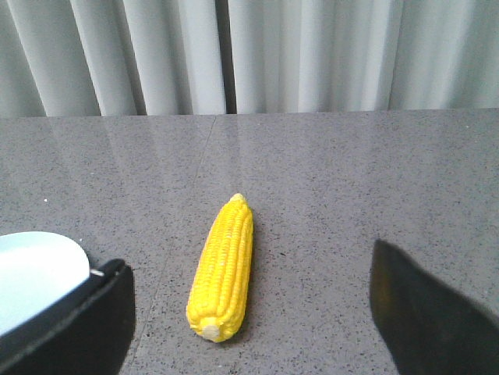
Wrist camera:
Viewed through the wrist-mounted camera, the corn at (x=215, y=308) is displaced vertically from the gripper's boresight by 5.2 inches down.
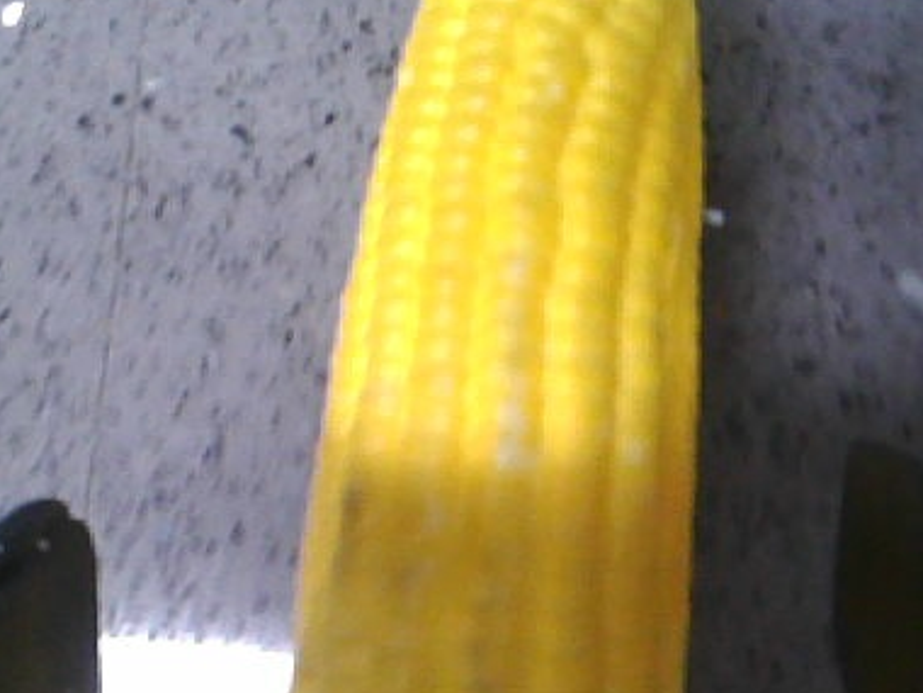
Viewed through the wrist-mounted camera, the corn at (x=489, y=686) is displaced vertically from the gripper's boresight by 0.7 inches down.
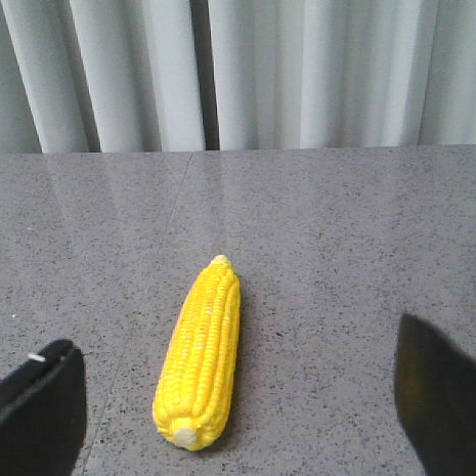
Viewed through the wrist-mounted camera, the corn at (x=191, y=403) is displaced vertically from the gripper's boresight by 5.2 inches down.
